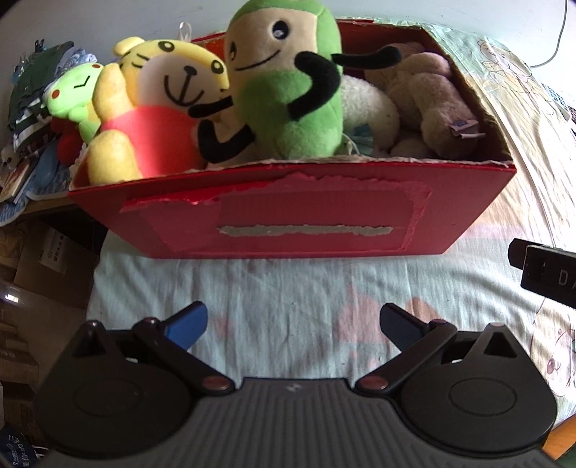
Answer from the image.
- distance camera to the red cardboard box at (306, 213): 6.4 in
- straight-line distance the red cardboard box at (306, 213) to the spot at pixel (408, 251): 4.3 in
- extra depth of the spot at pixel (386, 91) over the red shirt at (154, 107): 1.2 in
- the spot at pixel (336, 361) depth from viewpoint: 7.9 in
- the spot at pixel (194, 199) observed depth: 5.2 in
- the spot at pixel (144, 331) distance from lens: 3.2 in
